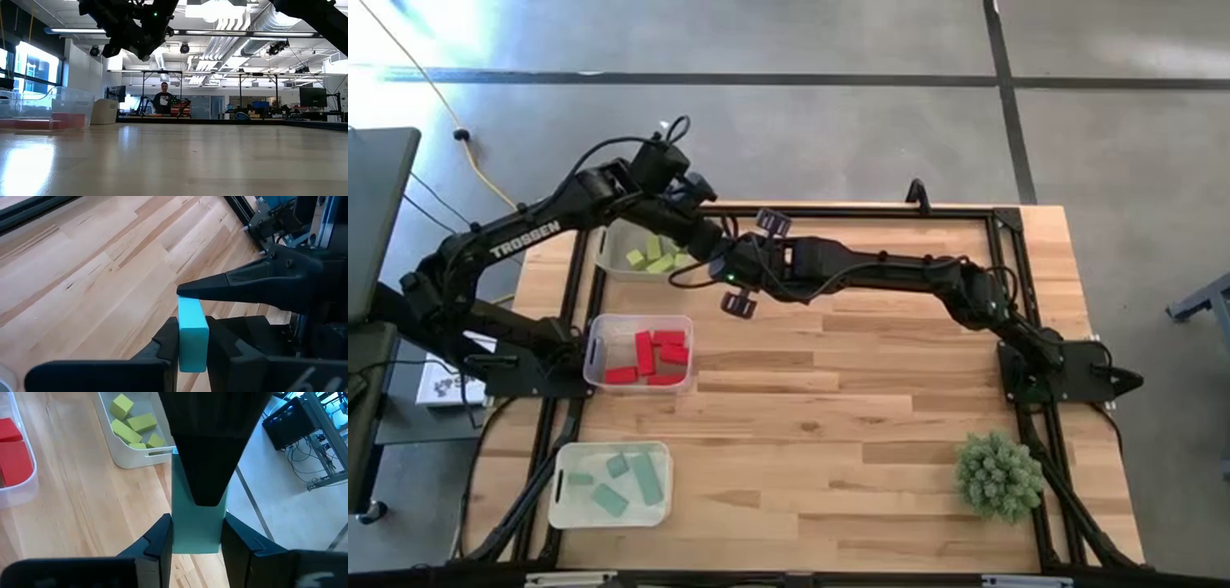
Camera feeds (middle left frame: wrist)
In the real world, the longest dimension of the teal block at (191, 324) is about 0.04 meters.
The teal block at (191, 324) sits 0.09 meters from the camera.
